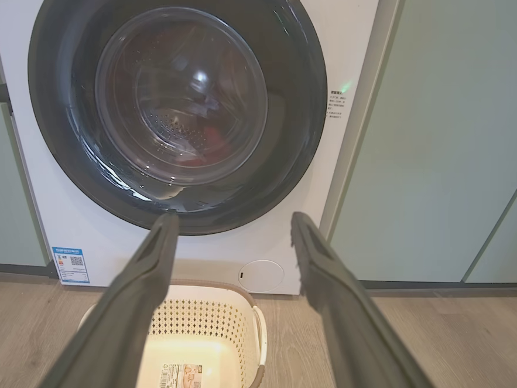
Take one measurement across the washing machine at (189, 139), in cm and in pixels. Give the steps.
Physical size ≈ 59.9 cm
Edges: (17, 139), (341, 139)
Size in pixels = 341 − 17 = 324 px
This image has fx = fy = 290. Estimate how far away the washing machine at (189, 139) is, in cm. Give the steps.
Distance = focal length × physical size ÷ size in pixels = 290 × 59.9 ÷ 324 = 53.6 cm
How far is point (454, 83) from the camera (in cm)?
51.0
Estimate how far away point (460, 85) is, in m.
0.513
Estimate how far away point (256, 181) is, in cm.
53.9
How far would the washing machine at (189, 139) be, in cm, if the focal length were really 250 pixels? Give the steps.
Distance = focal length × physical size ÷ size in pixels = 250 × 59.9 ÷ 324 = 46.2 cm
